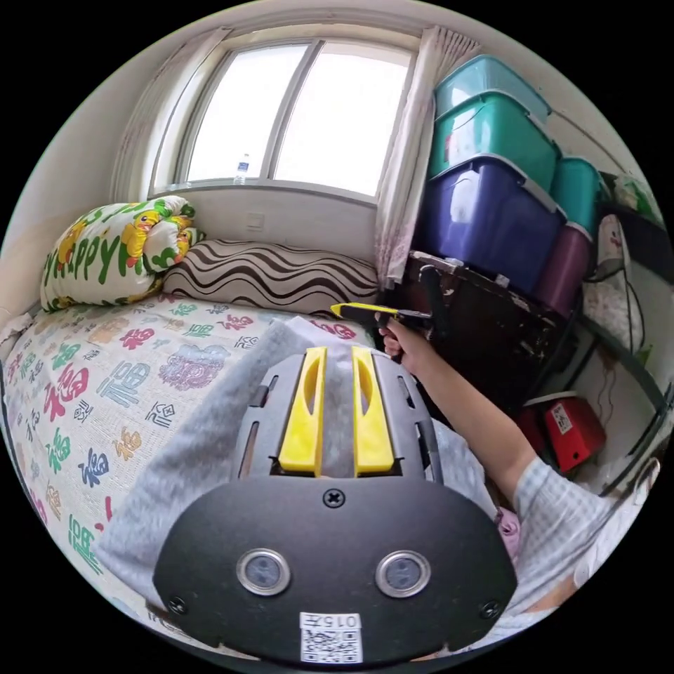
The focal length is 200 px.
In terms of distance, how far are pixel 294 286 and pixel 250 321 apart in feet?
0.882

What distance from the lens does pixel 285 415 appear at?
7.6cm

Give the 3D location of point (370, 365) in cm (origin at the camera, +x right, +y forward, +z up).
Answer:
(1.7, 10.4, -1.2)

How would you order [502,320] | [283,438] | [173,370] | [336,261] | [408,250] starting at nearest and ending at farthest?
[283,438] < [173,370] < [502,320] < [408,250] < [336,261]

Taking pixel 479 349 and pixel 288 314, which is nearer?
pixel 479 349

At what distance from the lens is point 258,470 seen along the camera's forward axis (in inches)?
2.22

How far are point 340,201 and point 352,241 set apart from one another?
0.860 ft

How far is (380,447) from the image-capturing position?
6.6cm

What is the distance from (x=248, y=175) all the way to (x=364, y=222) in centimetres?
90.3

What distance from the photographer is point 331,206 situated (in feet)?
3.283

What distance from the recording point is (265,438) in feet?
0.221

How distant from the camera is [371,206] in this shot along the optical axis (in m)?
1.000

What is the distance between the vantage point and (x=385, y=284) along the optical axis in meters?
0.982

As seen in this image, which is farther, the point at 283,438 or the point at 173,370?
the point at 173,370

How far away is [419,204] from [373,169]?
2.108 feet

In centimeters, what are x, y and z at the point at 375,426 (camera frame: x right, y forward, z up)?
(1.4, 7.3, -3.3)

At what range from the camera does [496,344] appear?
58.3cm

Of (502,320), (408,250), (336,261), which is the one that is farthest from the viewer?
(336,261)

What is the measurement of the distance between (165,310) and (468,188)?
3.963 feet

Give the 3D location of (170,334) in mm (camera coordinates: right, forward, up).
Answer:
(-531, 488, 27)

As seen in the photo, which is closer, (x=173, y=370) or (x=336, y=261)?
(x=173, y=370)

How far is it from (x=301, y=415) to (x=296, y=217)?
1.247m

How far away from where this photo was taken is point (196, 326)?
0.562 m
